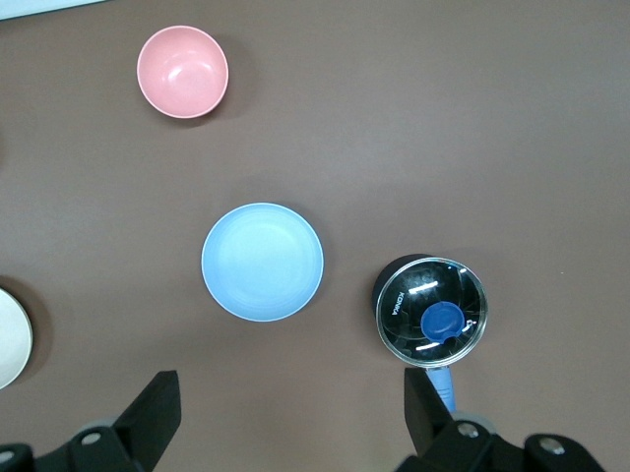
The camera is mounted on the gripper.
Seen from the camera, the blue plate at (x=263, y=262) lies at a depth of 65 centimetres.
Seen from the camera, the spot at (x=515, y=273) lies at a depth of 66 centimetres.
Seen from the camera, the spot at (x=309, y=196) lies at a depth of 64 centimetres.
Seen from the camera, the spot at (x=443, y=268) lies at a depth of 59 centimetres.
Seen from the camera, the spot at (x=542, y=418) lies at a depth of 68 centimetres.
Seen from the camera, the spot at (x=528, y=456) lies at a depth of 9 centimetres.
